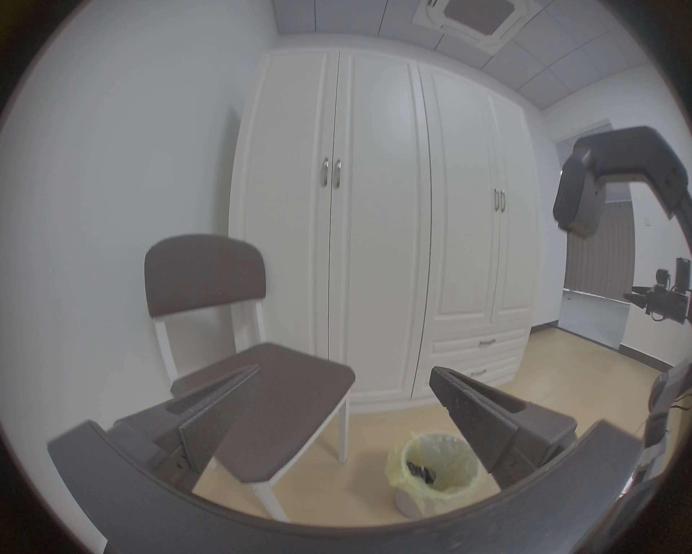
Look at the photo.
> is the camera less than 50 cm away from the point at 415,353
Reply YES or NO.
NO
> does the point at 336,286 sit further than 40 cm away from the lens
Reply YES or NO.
YES
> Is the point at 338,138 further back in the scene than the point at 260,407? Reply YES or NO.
YES
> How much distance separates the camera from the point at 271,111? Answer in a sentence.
From where the picture was taken, the point at 271,111 is about 57.5 cm away.
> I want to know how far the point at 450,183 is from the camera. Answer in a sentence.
Judging by eye, the point at 450,183 is 67.4 cm from the camera.
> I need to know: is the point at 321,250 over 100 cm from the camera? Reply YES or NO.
NO
